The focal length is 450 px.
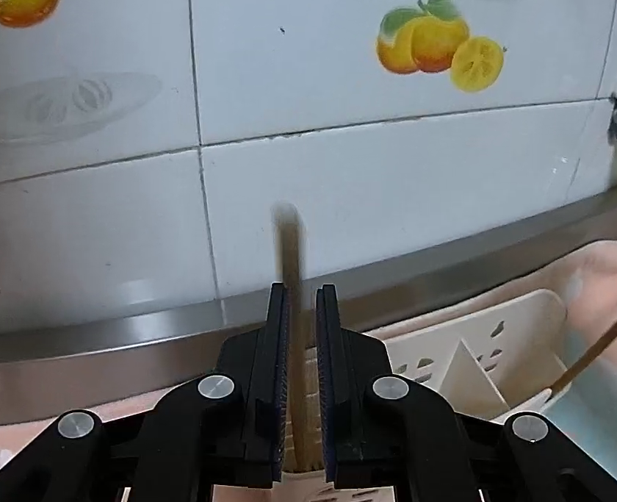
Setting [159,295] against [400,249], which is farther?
[400,249]

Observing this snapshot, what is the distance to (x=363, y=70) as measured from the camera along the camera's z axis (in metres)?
0.23

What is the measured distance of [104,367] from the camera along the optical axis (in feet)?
0.85

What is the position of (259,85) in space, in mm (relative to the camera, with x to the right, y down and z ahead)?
(-25, -83, 216)

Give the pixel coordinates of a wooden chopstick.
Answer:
(292, 312)

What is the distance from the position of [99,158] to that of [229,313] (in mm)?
128

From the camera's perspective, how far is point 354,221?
29.7 centimetres

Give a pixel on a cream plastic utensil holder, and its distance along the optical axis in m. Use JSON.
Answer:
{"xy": [454, 371], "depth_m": 0.267}

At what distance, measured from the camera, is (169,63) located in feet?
0.63

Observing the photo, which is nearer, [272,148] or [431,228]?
[272,148]

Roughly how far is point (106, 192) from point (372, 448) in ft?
0.66

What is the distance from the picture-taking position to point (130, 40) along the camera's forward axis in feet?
0.59

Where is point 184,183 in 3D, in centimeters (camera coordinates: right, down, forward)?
(-6.7, -3.5, 23.5)

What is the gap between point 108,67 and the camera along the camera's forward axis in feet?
0.60

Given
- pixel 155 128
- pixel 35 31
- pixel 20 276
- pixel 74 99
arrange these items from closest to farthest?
pixel 35 31 → pixel 74 99 → pixel 155 128 → pixel 20 276

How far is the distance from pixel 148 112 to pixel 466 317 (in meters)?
0.20

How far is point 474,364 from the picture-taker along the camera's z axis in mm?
257

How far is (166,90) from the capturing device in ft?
0.66

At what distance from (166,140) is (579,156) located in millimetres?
350
